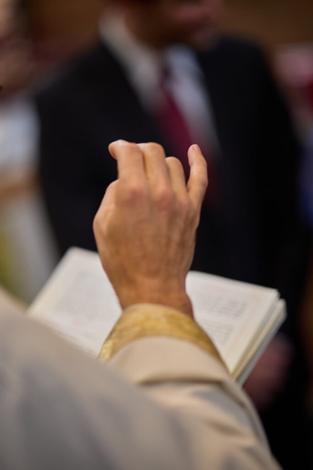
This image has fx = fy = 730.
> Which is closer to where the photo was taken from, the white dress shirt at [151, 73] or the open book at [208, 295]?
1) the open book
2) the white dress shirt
1
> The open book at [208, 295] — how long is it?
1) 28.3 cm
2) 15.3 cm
1
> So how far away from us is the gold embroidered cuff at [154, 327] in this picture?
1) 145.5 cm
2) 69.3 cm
2
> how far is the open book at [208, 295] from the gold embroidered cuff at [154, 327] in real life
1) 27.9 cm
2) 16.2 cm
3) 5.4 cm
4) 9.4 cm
2
